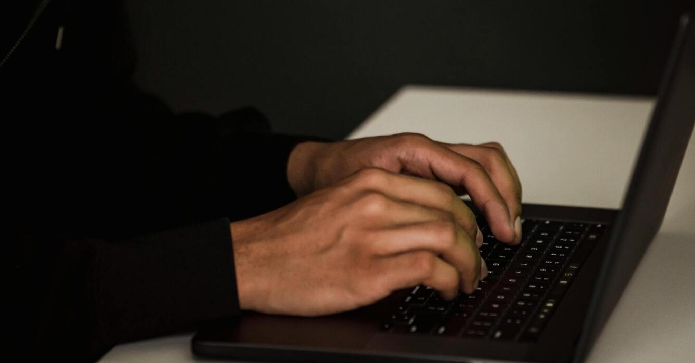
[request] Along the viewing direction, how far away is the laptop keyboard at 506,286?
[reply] Approximately 39.4 in.
